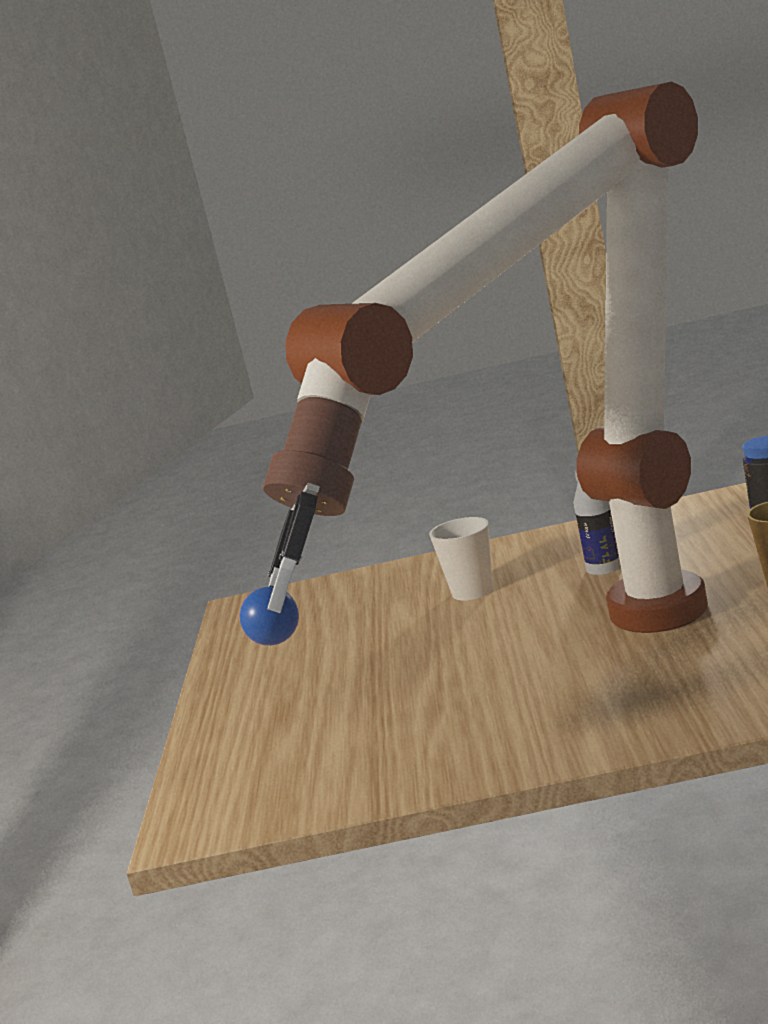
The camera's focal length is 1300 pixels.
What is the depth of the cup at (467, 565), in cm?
189.4
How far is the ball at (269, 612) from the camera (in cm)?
123.3
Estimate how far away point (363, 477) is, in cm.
486.2
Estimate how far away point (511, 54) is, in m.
3.10
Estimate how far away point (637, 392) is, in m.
1.49
